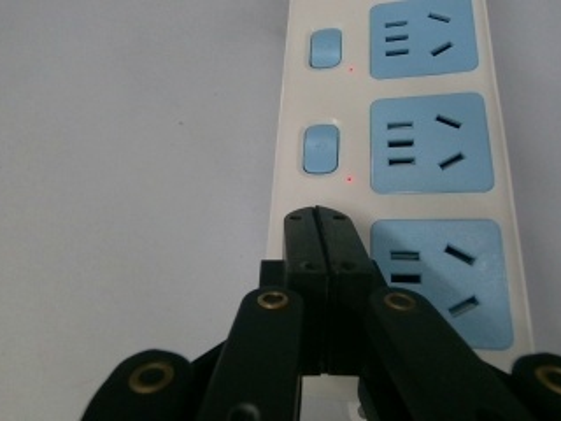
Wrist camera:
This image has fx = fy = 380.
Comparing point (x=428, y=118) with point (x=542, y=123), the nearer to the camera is point (x=428, y=118).
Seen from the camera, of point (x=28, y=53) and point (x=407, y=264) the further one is point (x=28, y=53).
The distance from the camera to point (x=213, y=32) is 19.5 cm.
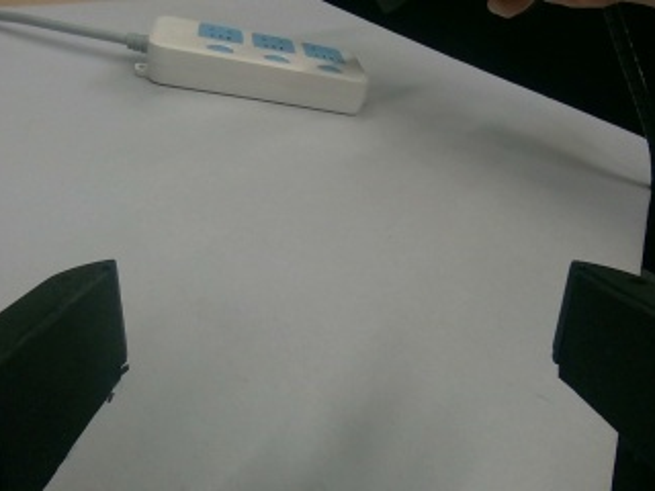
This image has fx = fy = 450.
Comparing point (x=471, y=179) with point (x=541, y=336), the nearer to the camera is point (x=541, y=336).
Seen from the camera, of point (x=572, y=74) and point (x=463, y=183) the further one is point (x=572, y=74).
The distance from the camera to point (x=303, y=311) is 19.5 cm.
